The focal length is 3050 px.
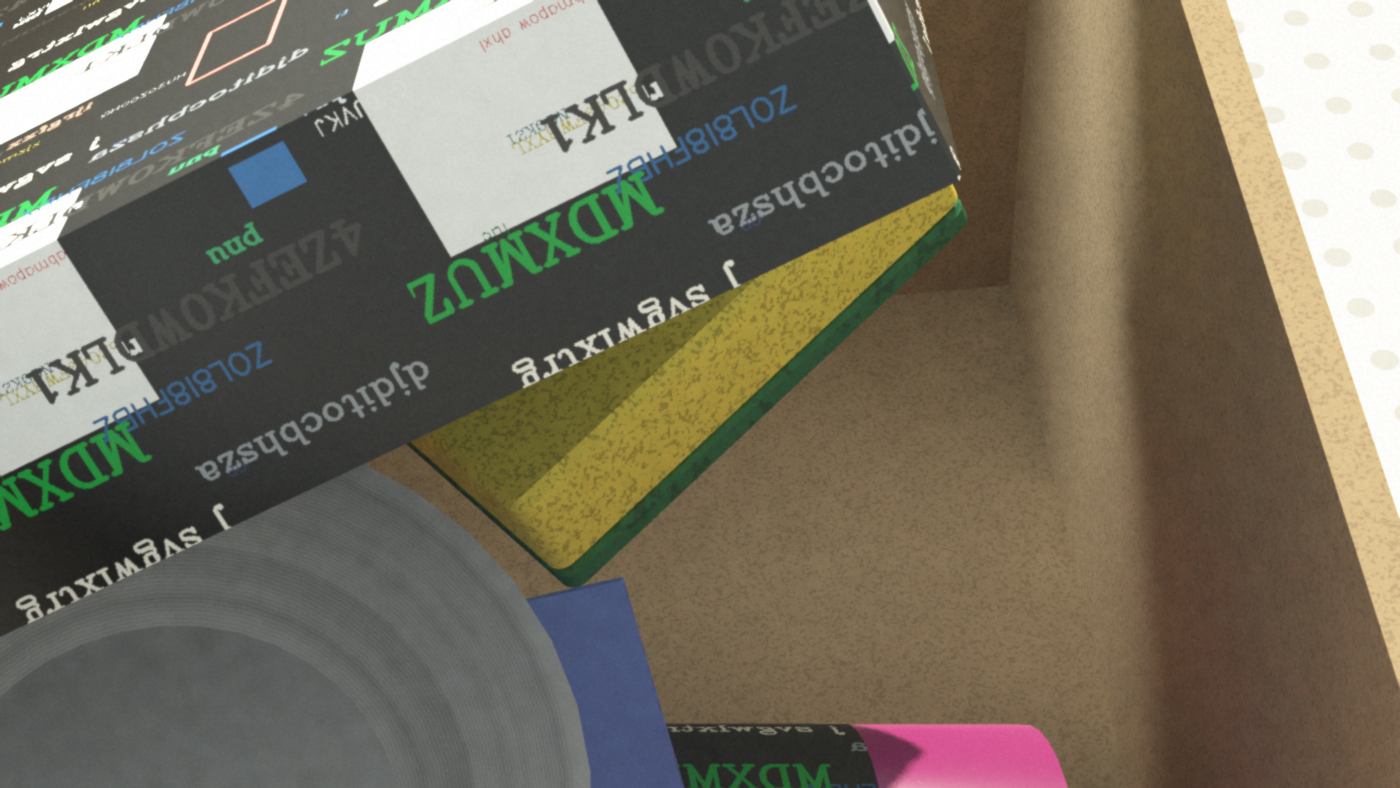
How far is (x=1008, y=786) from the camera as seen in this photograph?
2.061ft

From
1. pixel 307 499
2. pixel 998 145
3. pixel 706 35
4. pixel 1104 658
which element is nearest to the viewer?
pixel 706 35

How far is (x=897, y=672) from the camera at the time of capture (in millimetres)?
760

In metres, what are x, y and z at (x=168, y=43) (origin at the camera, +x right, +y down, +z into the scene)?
(-0.090, -0.060, 0.518)

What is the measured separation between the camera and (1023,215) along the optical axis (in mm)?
815

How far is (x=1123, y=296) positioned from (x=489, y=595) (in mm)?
199

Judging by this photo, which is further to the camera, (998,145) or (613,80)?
(998,145)

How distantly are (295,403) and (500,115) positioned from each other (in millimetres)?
55

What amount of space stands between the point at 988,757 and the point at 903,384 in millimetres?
206

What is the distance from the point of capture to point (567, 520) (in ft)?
1.938

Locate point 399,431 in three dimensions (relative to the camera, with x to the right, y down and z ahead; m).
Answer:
(-0.045, 0.006, 0.455)

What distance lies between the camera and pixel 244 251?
44.3cm

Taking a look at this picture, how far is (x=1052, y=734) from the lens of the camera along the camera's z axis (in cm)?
74.6

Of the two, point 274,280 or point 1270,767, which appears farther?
point 1270,767

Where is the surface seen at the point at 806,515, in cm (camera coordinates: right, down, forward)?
(2.8, 3.2, 79.6)

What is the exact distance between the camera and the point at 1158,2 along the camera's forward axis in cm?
61.9

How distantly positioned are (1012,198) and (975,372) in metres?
0.048

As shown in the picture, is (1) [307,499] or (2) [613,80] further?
(1) [307,499]

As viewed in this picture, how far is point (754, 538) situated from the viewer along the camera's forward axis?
791mm

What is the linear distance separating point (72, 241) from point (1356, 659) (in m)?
0.221

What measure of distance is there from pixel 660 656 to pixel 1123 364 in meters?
0.148

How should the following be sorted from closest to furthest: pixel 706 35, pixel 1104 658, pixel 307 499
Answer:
1. pixel 706 35
2. pixel 307 499
3. pixel 1104 658

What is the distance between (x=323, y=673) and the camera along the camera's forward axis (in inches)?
21.90
